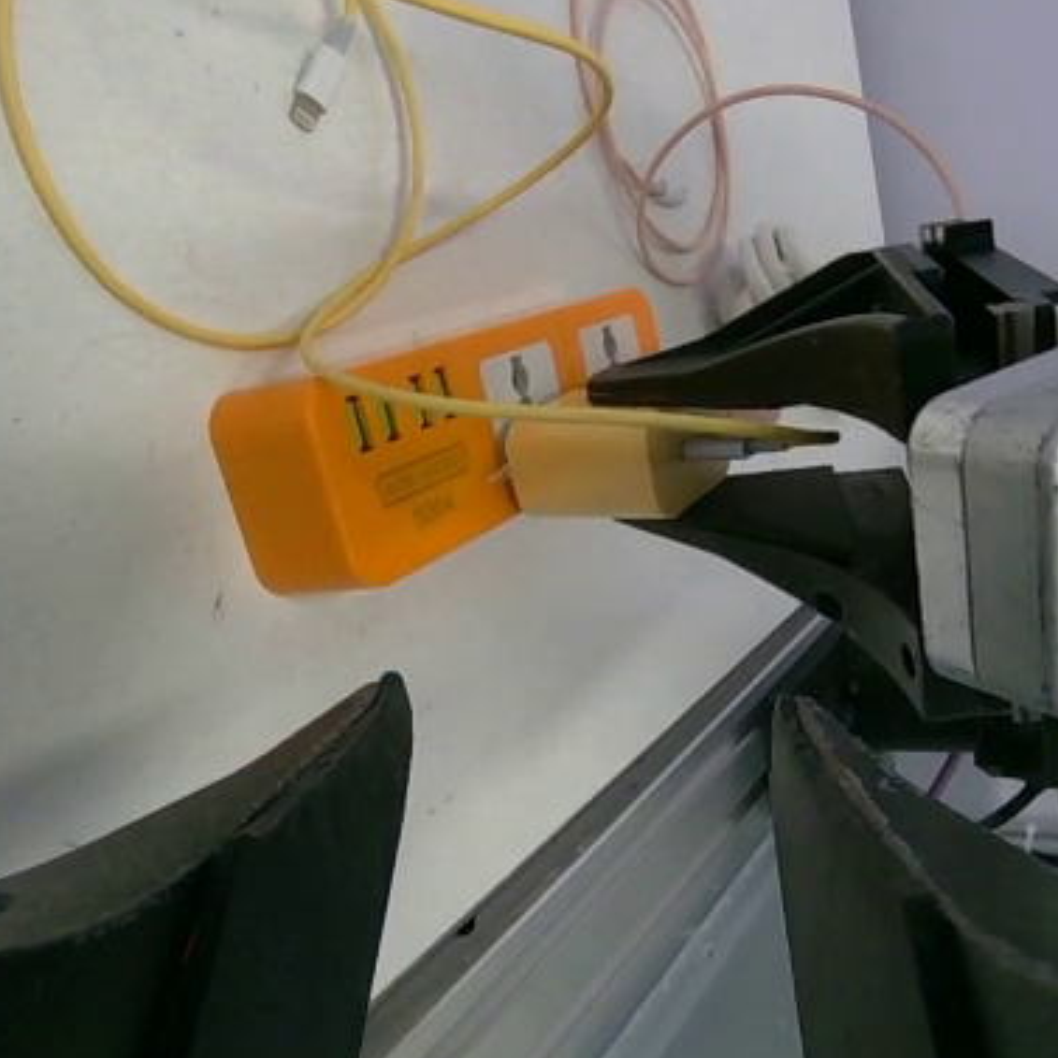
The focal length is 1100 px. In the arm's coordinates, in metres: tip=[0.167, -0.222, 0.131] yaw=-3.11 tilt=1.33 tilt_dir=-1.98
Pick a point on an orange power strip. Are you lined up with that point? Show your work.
Orange power strip: pixel (352, 489)
Going straight down, the gripper lands at: (54, 731)
Gap right in the image ≈ 0.041 m
Gap up in the image ≈ 0.054 m
Image right, in the arm's axes = (cos(yaw), sin(yaw)) = (cos(-3.11), sin(-3.11)) = (-1.000, -0.032)
Image up, in the arm's axes = (-sin(yaw), cos(yaw)) = (0.032, -1.000)
Move = gap right * image right + gap up * image up = 0.041 * (-1.000, -0.032) + 0.054 * (0.032, -1.000) = (-0.039, -0.055) m
Goal = tip + move = (0.167, -0.222) + (-0.039, -0.055) = (0.128, -0.277) m
Length of the move = sqrt((-0.039)^2 + (-0.055)^2) = 0.067 m
Lined up (within 0.02 m)? 0.067 >= 0.02, so no
